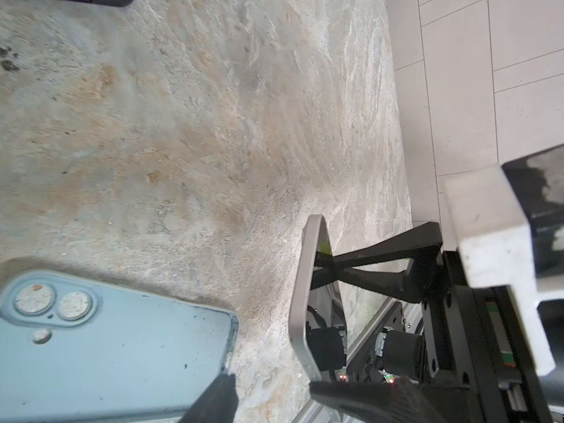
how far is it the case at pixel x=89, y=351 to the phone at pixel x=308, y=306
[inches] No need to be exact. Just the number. 5
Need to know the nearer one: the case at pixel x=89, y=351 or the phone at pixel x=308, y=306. phone
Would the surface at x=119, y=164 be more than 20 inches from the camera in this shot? nope
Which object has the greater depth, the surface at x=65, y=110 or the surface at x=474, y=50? surface at x=474, y=50
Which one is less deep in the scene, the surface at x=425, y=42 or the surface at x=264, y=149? surface at x=264, y=149
